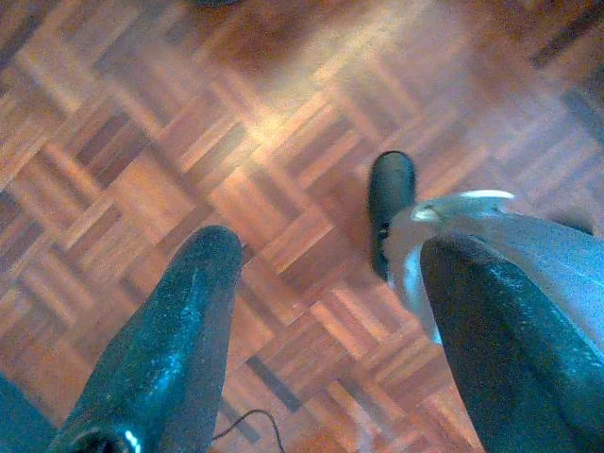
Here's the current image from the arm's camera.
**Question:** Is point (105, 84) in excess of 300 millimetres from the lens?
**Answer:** Yes.

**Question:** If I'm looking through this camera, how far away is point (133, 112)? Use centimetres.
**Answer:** About 64.6 centimetres.

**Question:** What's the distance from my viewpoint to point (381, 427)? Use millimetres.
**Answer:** About 700 millimetres.

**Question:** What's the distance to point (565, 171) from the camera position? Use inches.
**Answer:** About 23.6 inches.

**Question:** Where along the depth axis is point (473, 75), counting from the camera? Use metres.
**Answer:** About 0.589 metres.

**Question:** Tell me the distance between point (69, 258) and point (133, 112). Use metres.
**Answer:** About 0.297 metres.

